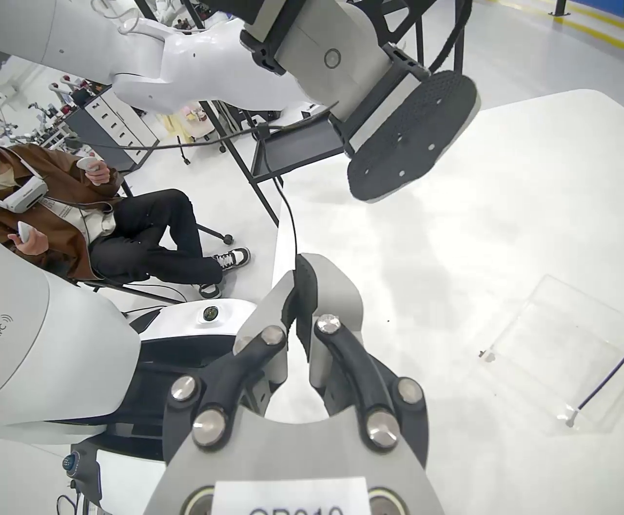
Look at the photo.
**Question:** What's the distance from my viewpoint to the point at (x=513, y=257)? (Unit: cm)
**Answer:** Its depth is about 25.4 centimeters.

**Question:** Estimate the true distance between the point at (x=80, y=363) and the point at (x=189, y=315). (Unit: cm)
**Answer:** About 34.2 centimeters apart.

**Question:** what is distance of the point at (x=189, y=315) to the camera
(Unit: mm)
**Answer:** 638 millimeters.

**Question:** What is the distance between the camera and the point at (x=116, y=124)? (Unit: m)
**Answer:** Its depth is about 2.046 meters.

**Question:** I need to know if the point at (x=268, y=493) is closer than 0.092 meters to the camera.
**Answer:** Yep

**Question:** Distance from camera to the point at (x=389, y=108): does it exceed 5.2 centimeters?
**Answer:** Yep

